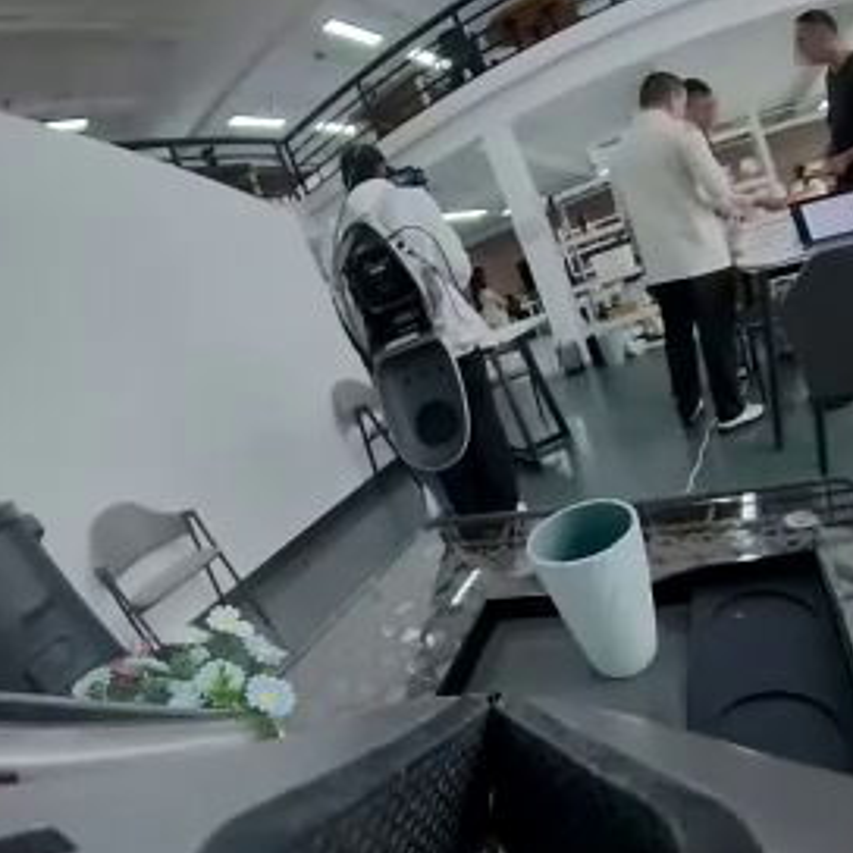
Do you know how wide the cup at pixel 597,584 is?
=> Approximately 6.7 centimeters.
how long is the cup at pixel 597,584 actually, not in the image
=> Approximately 13.3 centimeters.
Give the 3D distance separating the tray at pixel 776,666 and the cup at pixel 597,584.
=> Approximately 12.9 centimeters.
